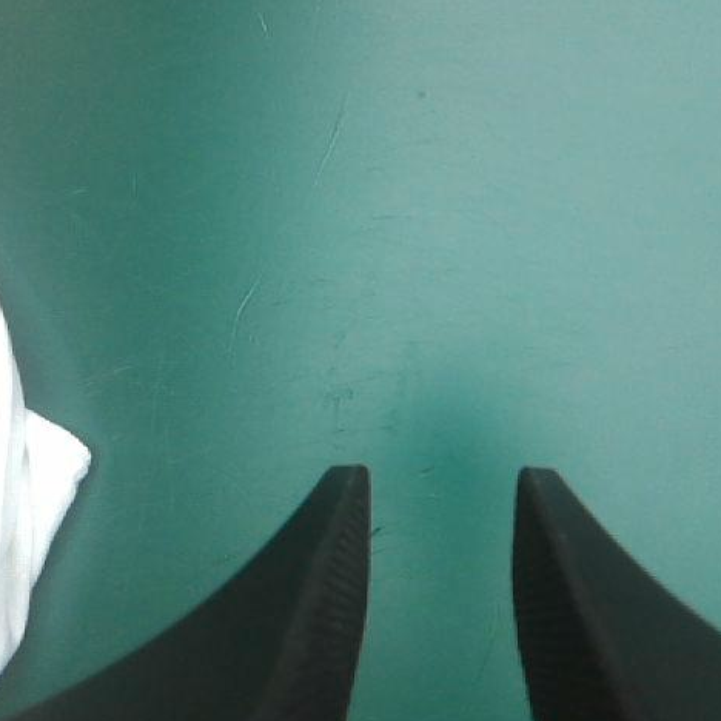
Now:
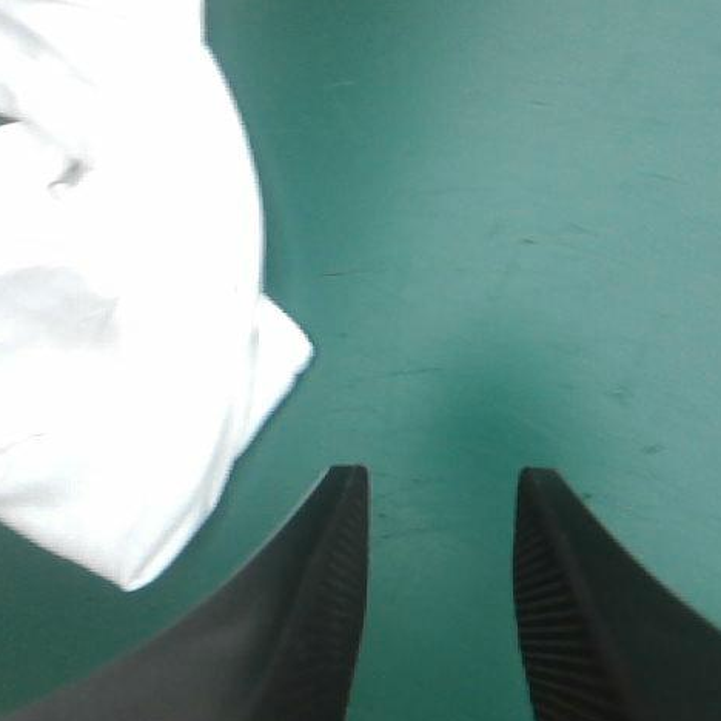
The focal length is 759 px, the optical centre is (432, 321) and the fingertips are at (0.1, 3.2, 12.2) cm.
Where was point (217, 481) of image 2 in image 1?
[18, 610]
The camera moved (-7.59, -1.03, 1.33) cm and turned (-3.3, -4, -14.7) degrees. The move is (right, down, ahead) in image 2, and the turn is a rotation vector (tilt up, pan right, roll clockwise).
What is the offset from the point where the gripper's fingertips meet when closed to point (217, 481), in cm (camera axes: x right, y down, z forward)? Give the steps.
In image 1: (18, 610)
Lens distortion: small
Corrected for the turn = (18, 610) rotated by (3.3, 4, 14.7) degrees = (39, 451)
Disparity in x = 39 - 217 = -178 px
Pixels from centre = 39 - 432 = -393 px
Depth = (focal length × move right - pixels from centre × move ahead) / disparity = (759 × (-7.59) - (-393) × 1.33) / (-178) = (-5760.81 - (-522.69)) / (-178) = -5238.12 / (-178) = 29.4 cm
Right of the camera = (x - centre x) × depth / focal length = (217 - 432) × 29.4 / 759 = -8.3 cm
Down from the camera = (y - centre y) × depth / focal length = (481 - 321) × 29.4 / 759 = 6.2 cm
Offset = (right, down, depth) - fingertips = (-8.3, 6.2, 29.4) - (0.1, 3.2, 12.2) = (-8.4, 3.0, 17.2) cm
Between the fingers? no
